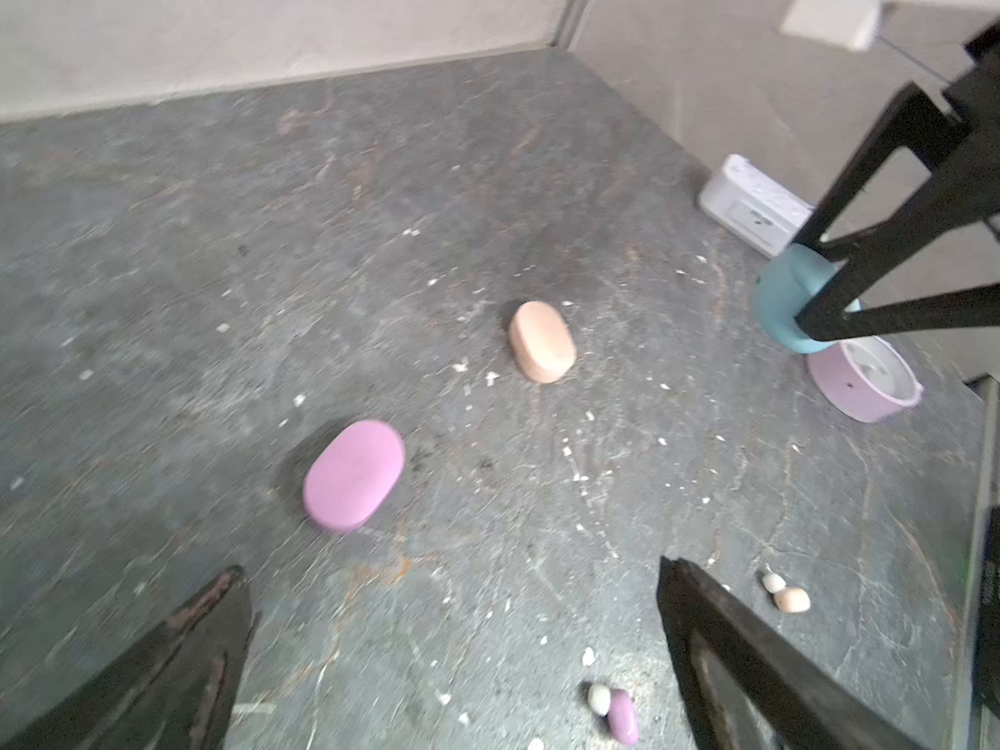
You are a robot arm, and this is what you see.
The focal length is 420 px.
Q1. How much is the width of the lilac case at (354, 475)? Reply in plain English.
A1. Looks like 4.2 cm.

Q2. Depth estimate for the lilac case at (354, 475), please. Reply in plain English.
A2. The lilac case at (354, 475) sits about 22.6 cm away.

